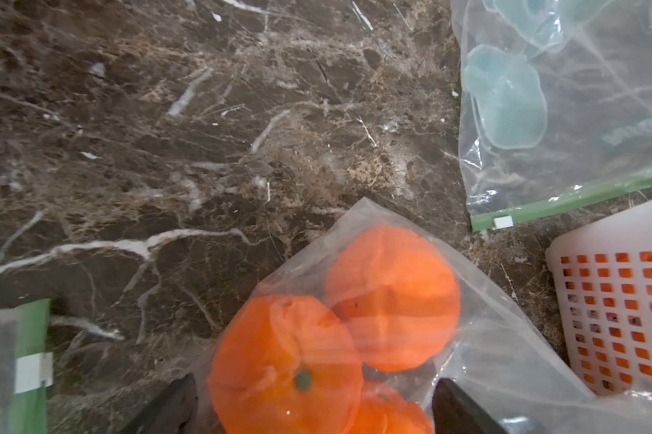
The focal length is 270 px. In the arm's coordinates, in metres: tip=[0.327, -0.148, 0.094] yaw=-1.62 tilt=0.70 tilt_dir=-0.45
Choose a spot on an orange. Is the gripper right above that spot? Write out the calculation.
Orange: at (391, 285)
Spot straight below the gripper: (292, 372)
Gap right in the picture ≈ 0.055 m
Gap up in the picture ≈ 0.035 m
Picture right, in the arm's axes = (cos(yaw), sin(yaw)) = (cos(-1.62), sin(-1.62)) = (-0.049, -0.999)
Picture up, in the arm's axes = (-sin(yaw), cos(yaw)) = (0.999, -0.049)
Move = gap right · picture right + gap up · picture up = 0.055 · (-0.049, -0.999) + 0.035 · (0.999, -0.049) = (0.032, -0.057) m
New position = tip + move = (0.327, -0.148) + (0.032, -0.057) = (0.359, -0.205) m
Distance to move = √(0.032² + (-0.057)²) = 0.065 m
Lined up (within 0.02 m)? 0.065 ≥ 0.02, so no
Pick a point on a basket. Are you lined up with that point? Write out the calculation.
Basket: at (625, 264)
Spot straight below the gripper: (292, 372)
Gap right in the picture ≈ 0.247 m
Gap up in the picture ≈ 0.049 m
Picture right, in the arm's axes = (cos(yaw), sin(yaw)) = (cos(-1.62), sin(-1.62)) = (-0.049, -0.999)
Picture up, in the arm's axes = (-sin(yaw), cos(yaw)) = (0.999, -0.049)
Move = gap right · picture right + gap up · picture up = 0.247 · (-0.049, -0.999) + 0.049 · (0.999, -0.049) = (0.037, -0.249) m
New position = tip + move = (0.327, -0.148) + (0.037, -0.249) = (0.364, -0.397) m
Distance to move = √(0.037² + (-0.249)²) = 0.252 m
Lined up (within 0.02 m)? 0.252 ≥ 0.02, so no
